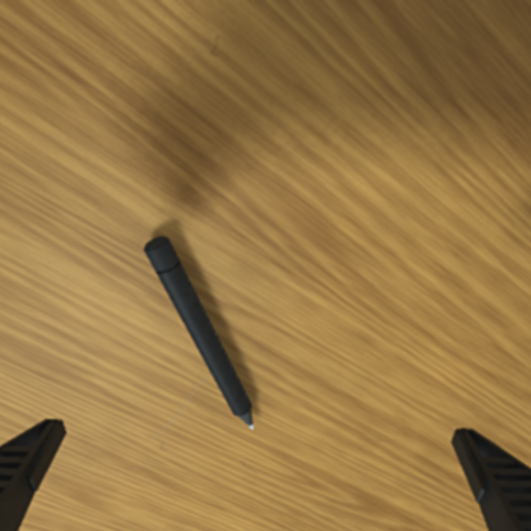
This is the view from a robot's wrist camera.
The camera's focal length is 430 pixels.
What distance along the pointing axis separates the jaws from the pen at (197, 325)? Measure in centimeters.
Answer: 5.0
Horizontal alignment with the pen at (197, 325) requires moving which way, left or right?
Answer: left
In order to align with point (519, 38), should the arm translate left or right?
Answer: right
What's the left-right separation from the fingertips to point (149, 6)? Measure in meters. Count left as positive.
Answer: +0.030
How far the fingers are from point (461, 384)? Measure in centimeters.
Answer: 11.5
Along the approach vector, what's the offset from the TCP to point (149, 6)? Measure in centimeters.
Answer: 5.8
